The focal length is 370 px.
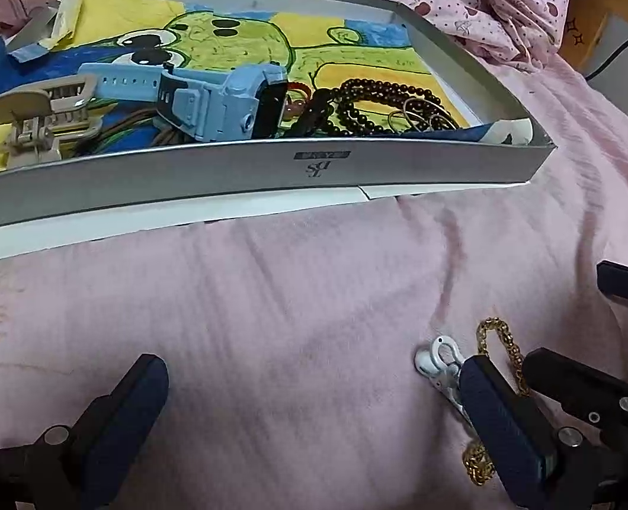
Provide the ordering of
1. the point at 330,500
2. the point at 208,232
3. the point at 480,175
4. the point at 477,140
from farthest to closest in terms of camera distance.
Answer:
the point at 480,175, the point at 477,140, the point at 208,232, the point at 330,500

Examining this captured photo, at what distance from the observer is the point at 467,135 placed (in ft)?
0.51

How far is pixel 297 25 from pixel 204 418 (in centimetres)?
30.7

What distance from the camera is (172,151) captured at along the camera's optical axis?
12.0cm

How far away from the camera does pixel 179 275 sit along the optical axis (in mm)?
125

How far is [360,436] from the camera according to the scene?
103mm

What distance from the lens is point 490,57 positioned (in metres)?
0.35

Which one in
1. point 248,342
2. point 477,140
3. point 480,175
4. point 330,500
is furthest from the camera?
point 480,175

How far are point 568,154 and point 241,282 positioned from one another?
10.69 inches

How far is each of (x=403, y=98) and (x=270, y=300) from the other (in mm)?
173

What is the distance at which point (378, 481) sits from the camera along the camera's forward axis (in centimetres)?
9.6

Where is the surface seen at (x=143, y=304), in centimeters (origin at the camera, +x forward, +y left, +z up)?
(11.5, 5.9, -1.7)

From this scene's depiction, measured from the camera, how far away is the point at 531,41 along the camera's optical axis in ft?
1.04

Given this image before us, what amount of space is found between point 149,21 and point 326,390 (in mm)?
312

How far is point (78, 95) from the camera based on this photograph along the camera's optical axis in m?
0.13

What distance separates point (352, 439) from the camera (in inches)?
4.04

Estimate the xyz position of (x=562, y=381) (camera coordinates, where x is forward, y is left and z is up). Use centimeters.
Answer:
(10.6, -9.2, -4.6)

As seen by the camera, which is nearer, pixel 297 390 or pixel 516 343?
pixel 297 390

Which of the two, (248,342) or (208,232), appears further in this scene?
(208,232)

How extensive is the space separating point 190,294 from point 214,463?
58mm

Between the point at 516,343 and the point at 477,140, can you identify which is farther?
the point at 477,140

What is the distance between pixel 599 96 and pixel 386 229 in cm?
44.5

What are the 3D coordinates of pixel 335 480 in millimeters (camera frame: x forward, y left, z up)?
(94, -6, -67)
